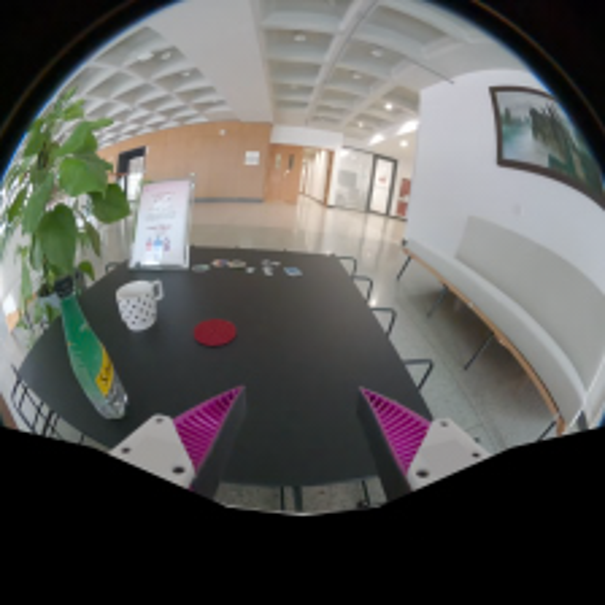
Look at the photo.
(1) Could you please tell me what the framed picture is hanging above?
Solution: The framed picture is on the wall above the long padded bench.
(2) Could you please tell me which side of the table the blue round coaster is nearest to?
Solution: The round coaster is red, not blue.
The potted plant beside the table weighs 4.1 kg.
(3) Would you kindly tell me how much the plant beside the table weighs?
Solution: The plant beside the table weighs 4.1 kg.
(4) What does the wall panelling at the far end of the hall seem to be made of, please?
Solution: The panelling at the far end seems to be made of wood.
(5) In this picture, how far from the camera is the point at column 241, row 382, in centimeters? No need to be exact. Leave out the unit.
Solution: 35
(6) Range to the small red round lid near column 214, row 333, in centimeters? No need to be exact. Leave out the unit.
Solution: 45
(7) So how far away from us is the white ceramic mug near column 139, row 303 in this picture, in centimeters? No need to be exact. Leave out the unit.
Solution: 39
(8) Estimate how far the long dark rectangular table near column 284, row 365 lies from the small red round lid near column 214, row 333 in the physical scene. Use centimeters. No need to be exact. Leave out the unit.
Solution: 16
